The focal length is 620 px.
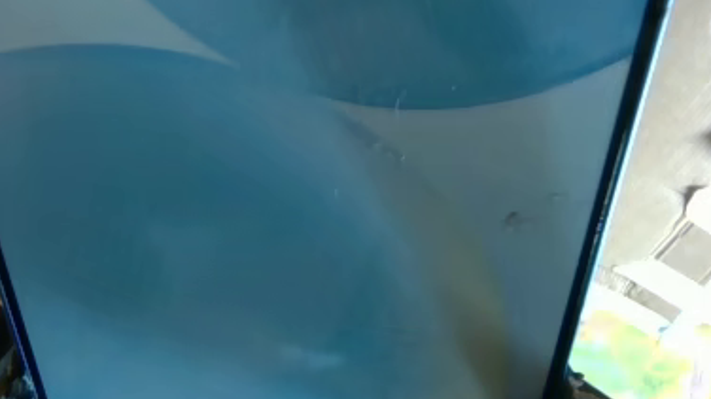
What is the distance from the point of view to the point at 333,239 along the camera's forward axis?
74 millimetres

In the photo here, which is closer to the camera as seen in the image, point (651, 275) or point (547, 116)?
point (547, 116)

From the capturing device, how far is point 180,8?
5.9 cm

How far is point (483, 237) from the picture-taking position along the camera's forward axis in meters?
0.075

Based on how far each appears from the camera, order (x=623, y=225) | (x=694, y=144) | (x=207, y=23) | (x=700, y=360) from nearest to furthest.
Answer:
(x=207, y=23)
(x=694, y=144)
(x=623, y=225)
(x=700, y=360)

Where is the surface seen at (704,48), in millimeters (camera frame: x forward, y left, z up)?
(875, -476, 208)

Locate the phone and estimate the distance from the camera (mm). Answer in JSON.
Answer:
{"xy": [301, 220], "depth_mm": 72}

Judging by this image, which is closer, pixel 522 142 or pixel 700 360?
pixel 522 142

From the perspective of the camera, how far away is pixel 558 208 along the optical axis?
0.240 ft

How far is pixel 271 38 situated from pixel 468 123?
23 millimetres

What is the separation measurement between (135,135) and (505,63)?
40 millimetres

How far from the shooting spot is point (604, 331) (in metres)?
1.133

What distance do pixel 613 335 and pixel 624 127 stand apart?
3.858 ft

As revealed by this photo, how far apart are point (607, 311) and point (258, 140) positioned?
3.771 ft

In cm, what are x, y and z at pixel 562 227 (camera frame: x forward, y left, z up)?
(7.4, -2.4, -0.3)

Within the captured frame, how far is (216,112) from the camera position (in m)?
0.065

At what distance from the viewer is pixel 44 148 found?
0.065 metres

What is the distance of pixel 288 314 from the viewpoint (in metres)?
0.078
